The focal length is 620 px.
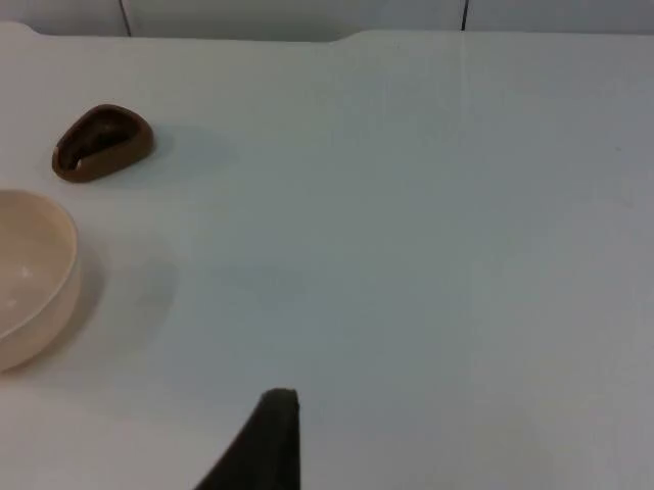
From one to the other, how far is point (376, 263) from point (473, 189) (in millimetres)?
122

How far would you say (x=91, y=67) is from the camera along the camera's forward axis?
0.691 meters

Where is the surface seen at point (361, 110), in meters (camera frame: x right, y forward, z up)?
(0.035, 0.627, 0.153)

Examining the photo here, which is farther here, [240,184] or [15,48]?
[15,48]

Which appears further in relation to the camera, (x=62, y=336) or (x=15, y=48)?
(x=15, y=48)

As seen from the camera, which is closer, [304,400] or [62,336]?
[304,400]

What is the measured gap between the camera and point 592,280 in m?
0.479

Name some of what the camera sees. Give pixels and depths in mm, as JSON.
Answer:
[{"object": "cup", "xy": [101, 141], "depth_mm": 576}, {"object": "bowl", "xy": [32, 277], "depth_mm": 499}]

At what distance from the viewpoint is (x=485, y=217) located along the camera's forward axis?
52.5 centimetres

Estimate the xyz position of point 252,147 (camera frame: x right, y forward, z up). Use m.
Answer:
(-0.070, 0.595, 0.110)

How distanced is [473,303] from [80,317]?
0.969 feet

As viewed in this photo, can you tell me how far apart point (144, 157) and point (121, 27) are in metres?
0.258

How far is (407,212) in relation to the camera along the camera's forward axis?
20.95 inches

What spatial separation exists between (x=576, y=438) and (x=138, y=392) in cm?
28.9

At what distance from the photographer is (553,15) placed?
2.283 ft

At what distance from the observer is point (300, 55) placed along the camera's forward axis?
69.5 centimetres

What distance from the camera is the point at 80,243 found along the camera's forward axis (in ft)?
1.709

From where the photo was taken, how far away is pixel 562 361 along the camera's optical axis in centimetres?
43.3
